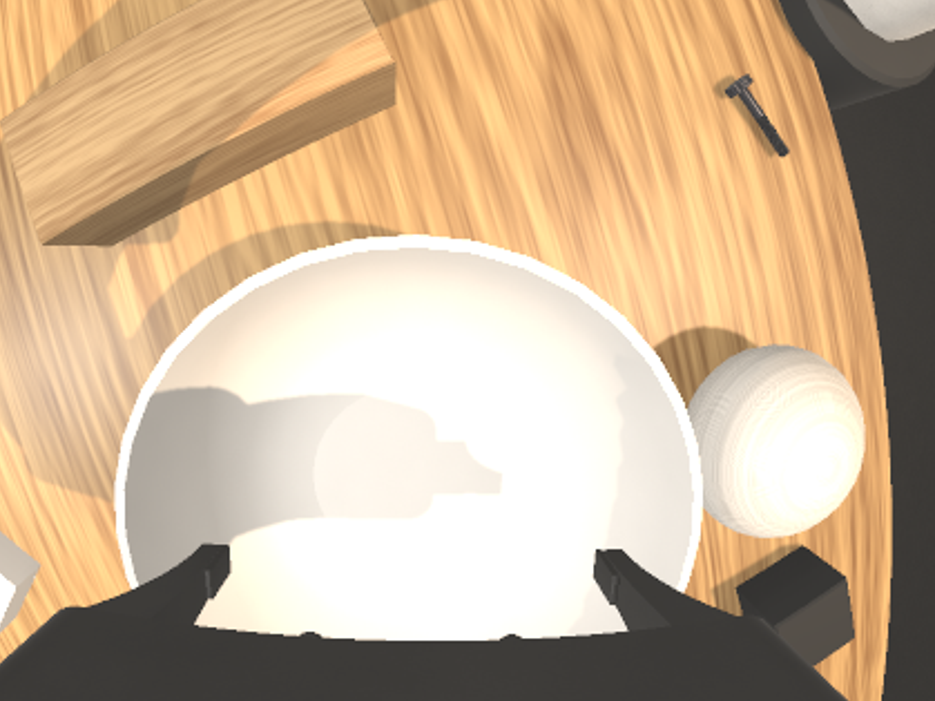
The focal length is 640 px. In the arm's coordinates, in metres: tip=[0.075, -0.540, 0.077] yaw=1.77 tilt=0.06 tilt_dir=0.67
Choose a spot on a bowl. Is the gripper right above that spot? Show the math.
Bowl: pixel (409, 449)
Going straight down, the gripper lands at: (408, 492)
Error right in the image ≈ 0.000 m
Error up in the image ≈ 0.016 m
Image right, in the arm's axes = (cos(yaw), sin(yaw)) = (cos(1.77), sin(1.77)) = (-0.198, 0.980)
Image up, in the arm's axes = (-sin(yaw), cos(yaw)) = (-0.980, -0.198)
Move = error right × image right + error up × image up = 0.000 × (-0.198, 0.980) + 0.016 × (-0.980, -0.198) = (-0.016, -0.003) m
New position = tip + move = (0.075, -0.540) + (-0.016, -0.003) = (0.059, -0.543) m
Distance to move = √((-0.016)² + (-0.003)²) = 0.016 m
Lined up (within 0.02 m)? 0.016 < 0.02, so yes
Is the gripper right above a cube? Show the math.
Cube: pixel (802, 603)
Going straight down, the gripper lands at: (408, 492)
Error right in the image ≈ 0.153 m
Error up in the image ≈ -0.046 m
Image right, in the arm's axes = (cos(yaw), sin(yaw)) = (cos(1.77), sin(1.77)) = (-0.198, 0.980)
Image up, in the arm's axes = (-sin(yaw), cos(yaw)) = (-0.980, -0.198)
Move = error right × image right + error up × image up = 0.153 × (-0.198, 0.980) + (-0.046) × (-0.980, -0.198) = (0.015, 0.159) m
New position = tip + move = (0.075, -0.540) + (0.015, 0.159) = (0.090, -0.381) m
Distance to move = √(0.015² + 0.159²) = 0.160 m
Lined up (within 0.02 m)? 0.160 ≥ 0.02, so no
